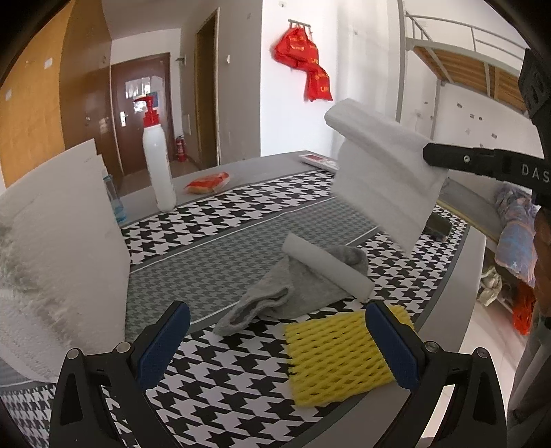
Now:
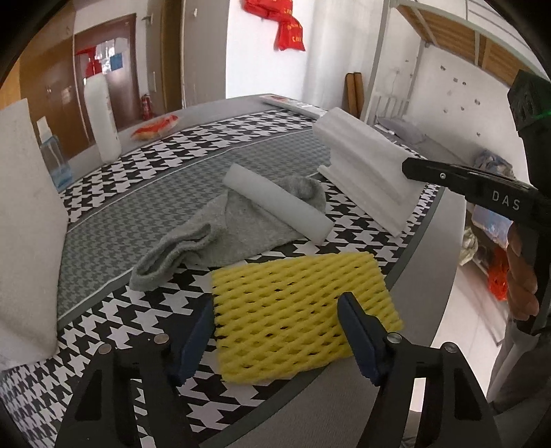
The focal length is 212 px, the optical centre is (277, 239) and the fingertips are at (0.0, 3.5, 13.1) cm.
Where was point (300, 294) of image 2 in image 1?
[352, 339]
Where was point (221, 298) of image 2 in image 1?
[294, 345]
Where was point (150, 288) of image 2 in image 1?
[229, 333]
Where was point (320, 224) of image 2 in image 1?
[364, 285]
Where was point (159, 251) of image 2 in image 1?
[244, 306]
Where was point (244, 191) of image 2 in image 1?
[302, 258]
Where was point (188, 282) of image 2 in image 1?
[262, 330]
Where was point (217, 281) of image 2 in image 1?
[290, 333]
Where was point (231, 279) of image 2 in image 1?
[301, 331]
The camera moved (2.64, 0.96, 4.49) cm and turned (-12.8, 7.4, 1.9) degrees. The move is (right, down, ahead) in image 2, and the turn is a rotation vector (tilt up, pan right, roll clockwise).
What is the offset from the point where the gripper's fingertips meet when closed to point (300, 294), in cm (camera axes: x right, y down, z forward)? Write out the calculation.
In image 1: (352, 339)
Lens distortion: too large to triangulate
Depth ≈ 11.9 cm
Right of the camera = (x - centre x) × depth / focal length = (300 - 277) × 11.9 / 212 = 1.3 cm
Down from the camera = (y - centre y) × depth / focal length = (294 - 239) × 11.9 / 212 = 3.1 cm
From the fingertips = (right, down, depth) - fingertips = (1.3, 3.1, 11.9) - (0.0, 3.5, 13.1) = (1.3, -0.4, -1.2) cm
Between the fingers? yes
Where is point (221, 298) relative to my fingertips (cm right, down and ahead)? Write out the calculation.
In image 1: (294, 345)
Lens distortion: too large to triangulate
Depth ≈ 11.4 cm
Right of the camera ≈ -3.1 cm
Down from the camera ≈ 3.3 cm
From the fingertips = (right, down, depth) - fingertips = (-3.1, 3.3, 11.4) - (0.0, 3.5, 13.1) = (-3.1, -0.2, -1.7) cm
Between the fingers? maybe
